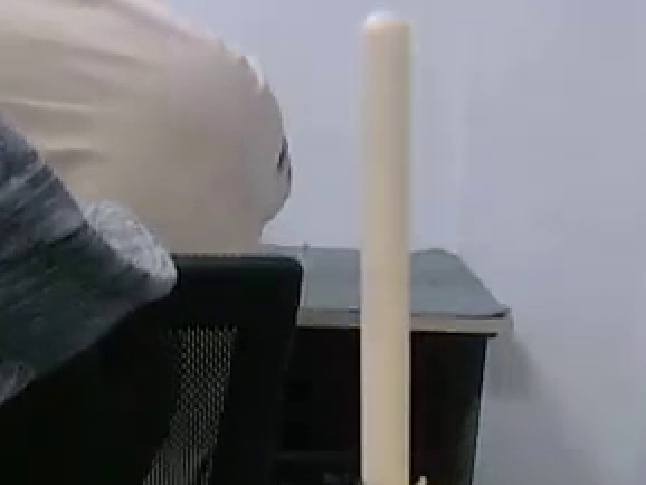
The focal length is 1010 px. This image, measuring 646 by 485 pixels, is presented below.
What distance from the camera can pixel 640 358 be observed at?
1.505 m

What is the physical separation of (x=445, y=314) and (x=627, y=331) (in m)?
0.308

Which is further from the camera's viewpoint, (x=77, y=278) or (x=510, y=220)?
(x=510, y=220)

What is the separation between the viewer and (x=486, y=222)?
159.1 centimetres

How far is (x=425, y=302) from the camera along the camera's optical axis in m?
1.464

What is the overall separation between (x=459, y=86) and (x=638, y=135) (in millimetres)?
294

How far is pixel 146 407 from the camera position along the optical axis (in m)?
0.525

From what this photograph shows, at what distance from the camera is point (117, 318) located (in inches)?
15.60

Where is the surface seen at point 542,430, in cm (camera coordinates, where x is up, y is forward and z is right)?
(-30.0, 158.2, 34.9)

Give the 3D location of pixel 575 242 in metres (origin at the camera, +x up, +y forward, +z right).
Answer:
(0.002, 1.542, 0.389)

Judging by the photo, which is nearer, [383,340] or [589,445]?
[383,340]

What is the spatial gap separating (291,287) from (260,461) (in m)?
0.124

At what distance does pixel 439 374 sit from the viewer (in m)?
1.521

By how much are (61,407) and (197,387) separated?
2.72 inches

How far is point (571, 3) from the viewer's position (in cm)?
151.9

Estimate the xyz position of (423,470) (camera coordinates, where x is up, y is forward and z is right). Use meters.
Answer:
(-0.354, 1.549, 0.155)

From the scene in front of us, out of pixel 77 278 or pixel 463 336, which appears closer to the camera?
pixel 77 278

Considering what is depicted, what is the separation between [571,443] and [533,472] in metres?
0.079

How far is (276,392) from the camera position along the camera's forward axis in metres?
0.554

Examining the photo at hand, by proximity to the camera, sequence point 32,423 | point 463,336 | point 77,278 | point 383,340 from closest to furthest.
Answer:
1. point 383,340
2. point 77,278
3. point 32,423
4. point 463,336

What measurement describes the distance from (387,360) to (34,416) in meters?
0.386

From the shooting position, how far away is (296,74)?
5.538 feet

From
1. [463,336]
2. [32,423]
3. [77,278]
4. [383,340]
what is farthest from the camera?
[463,336]
